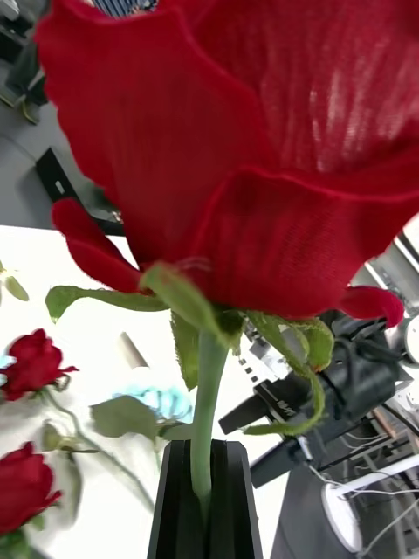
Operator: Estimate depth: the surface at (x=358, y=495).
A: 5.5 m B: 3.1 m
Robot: B
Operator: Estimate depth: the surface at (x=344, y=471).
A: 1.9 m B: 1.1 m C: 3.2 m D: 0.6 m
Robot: C
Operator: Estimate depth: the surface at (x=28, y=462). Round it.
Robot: 0.3 m.
